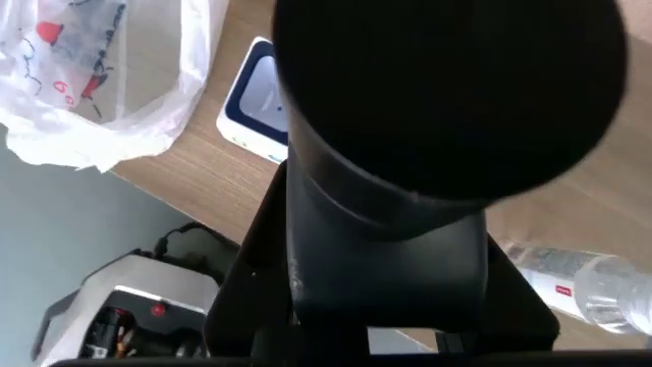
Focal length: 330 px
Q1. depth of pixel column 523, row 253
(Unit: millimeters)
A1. 341 millimeters

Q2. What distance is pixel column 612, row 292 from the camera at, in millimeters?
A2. 237 millimeters

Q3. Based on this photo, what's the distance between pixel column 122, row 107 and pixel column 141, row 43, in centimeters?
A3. 8.1 centimeters

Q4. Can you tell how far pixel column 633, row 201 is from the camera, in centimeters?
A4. 41.8 centimeters

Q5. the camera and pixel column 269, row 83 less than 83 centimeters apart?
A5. Yes

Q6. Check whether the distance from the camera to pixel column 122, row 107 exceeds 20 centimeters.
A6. Yes

